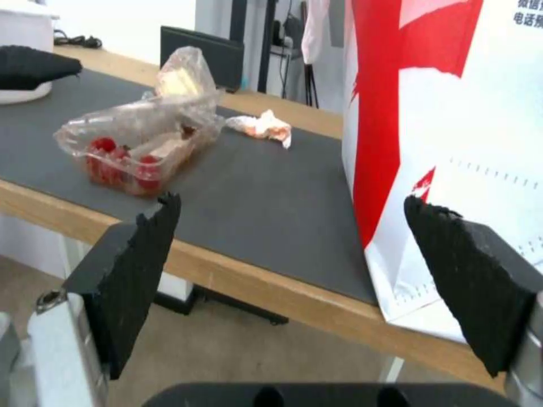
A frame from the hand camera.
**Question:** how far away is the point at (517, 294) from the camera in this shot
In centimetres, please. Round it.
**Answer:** approximately 7cm

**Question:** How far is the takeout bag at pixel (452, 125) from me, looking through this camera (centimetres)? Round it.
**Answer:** approximately 16cm

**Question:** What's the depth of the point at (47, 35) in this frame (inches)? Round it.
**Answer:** approximately 15in

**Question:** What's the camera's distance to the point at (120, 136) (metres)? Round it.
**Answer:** approximately 0.32m

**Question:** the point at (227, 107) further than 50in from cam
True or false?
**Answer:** false

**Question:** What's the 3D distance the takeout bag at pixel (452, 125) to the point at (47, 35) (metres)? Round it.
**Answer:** approximately 0.50m

